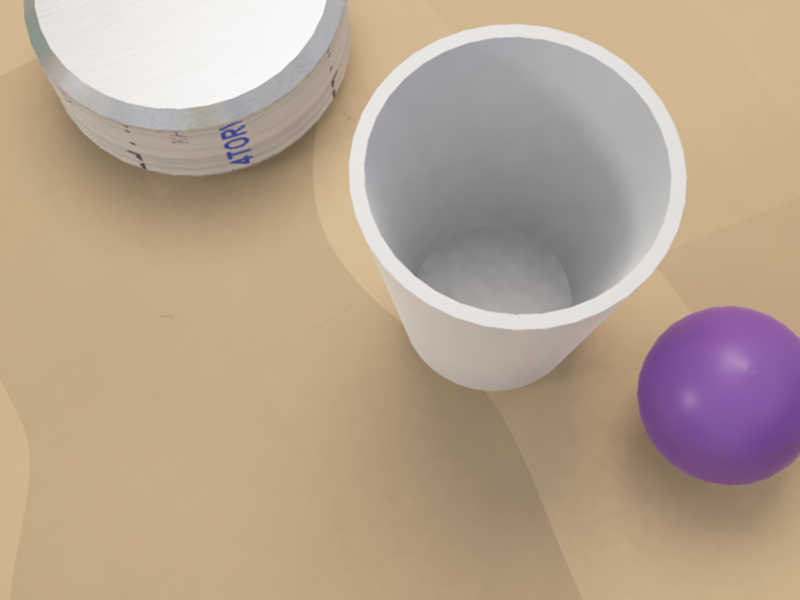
the surface at (684, 359)–the cup located at (513, 196) distance (centimeters)	6.3
the ball located at (724, 395) observed depth (centimeters)	26.9
the surface at (604, 483) z-depth (centimeters)	30.4
the cup located at (513, 196) depth (from camera) (centimeters)	30.9
